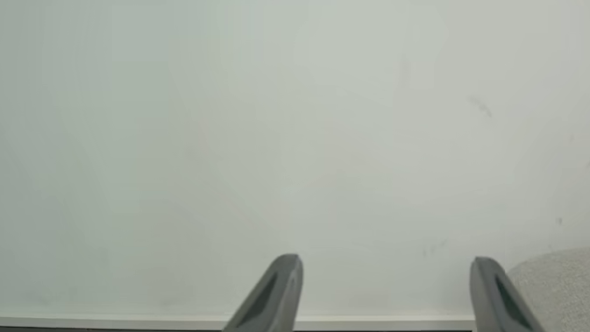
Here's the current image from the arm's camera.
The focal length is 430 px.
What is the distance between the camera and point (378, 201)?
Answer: 25.7 inches
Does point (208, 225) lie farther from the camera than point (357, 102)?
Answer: yes
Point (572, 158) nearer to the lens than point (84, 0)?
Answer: yes
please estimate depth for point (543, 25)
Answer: 20.6 inches
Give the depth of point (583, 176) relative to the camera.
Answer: 21.9 inches
